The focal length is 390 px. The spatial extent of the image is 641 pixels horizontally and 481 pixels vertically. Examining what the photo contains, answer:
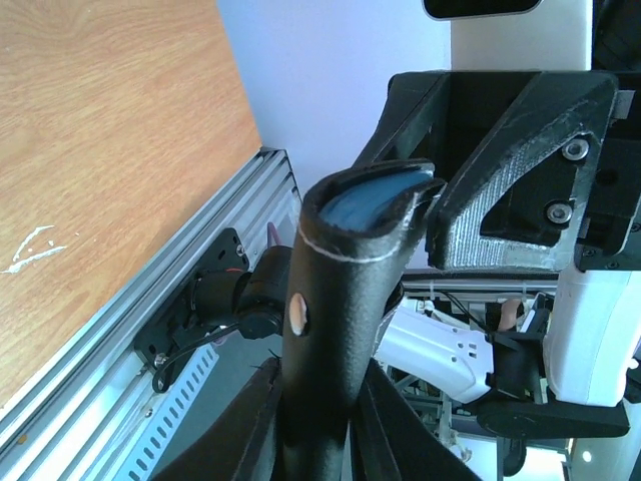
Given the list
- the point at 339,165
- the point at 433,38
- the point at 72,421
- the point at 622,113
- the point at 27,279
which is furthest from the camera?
the point at 339,165

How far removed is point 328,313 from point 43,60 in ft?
1.151

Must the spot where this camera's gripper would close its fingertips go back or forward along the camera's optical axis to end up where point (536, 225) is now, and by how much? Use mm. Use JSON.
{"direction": "forward", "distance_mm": 33}

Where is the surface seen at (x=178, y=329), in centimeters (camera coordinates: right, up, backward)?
(-14.5, -9.6, -41.0)

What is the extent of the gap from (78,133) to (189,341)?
23.3cm

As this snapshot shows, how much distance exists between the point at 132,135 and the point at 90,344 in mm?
196

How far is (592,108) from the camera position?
0.110 metres

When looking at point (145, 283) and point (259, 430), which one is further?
point (145, 283)

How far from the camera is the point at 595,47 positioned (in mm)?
176

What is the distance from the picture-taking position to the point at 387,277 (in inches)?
2.44

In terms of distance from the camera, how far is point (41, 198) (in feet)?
0.975

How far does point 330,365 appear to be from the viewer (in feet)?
0.223

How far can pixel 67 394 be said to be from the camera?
0.314 meters

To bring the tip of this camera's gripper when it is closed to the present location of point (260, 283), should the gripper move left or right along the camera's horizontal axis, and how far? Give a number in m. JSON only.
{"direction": "left", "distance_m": 0.055}

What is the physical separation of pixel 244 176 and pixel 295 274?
0.516m

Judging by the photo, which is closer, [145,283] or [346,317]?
[346,317]

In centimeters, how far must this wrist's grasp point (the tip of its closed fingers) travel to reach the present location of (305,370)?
2.7

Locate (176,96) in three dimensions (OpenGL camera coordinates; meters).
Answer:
(-0.156, 0.157, -0.434)

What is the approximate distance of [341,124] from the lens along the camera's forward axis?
0.616 metres

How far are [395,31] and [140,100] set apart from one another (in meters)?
0.334

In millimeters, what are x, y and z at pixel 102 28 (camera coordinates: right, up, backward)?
(-192, 187, -347)

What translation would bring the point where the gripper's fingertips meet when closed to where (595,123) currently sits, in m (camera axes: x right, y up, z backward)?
(0.080, 0.067, -0.018)

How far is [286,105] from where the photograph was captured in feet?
2.027

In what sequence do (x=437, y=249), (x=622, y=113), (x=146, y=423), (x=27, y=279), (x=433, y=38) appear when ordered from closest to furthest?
(x=437, y=249)
(x=622, y=113)
(x=27, y=279)
(x=146, y=423)
(x=433, y=38)

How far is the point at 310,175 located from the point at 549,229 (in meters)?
0.583

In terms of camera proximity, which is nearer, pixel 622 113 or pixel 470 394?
pixel 622 113

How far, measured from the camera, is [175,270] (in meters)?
0.430
